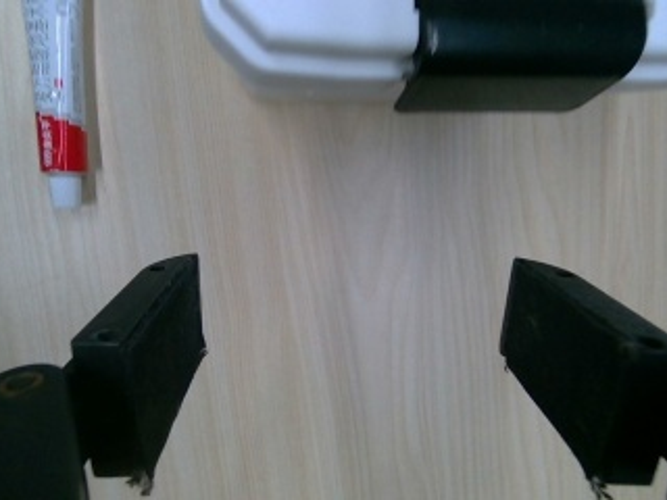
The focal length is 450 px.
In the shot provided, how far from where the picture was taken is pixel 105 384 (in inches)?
2.55

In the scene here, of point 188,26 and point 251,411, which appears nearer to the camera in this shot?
point 188,26

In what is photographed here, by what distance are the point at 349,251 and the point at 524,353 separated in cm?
18.4

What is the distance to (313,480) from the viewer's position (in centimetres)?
30.1

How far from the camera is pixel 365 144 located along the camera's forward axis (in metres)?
0.27

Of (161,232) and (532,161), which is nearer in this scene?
(161,232)

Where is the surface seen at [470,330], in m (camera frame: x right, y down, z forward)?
(0.090, 0.053, 0.307)

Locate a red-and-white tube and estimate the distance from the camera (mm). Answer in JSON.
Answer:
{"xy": [57, 94], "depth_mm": 210}

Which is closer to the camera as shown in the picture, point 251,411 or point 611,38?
point 611,38

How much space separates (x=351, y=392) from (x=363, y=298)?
0.208ft

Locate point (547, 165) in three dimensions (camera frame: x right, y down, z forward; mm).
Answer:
(136, -54, 297)

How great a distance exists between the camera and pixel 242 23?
11.3 centimetres

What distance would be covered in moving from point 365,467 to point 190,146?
23.7 centimetres

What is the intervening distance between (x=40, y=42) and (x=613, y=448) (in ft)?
0.86

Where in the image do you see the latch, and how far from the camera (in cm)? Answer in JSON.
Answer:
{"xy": [524, 57], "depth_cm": 12.6}

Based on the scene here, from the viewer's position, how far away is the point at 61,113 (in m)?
0.21

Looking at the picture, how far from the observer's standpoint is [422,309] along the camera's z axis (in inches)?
11.64

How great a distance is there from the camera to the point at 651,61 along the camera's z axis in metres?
0.14

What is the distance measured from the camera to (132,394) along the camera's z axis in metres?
0.07
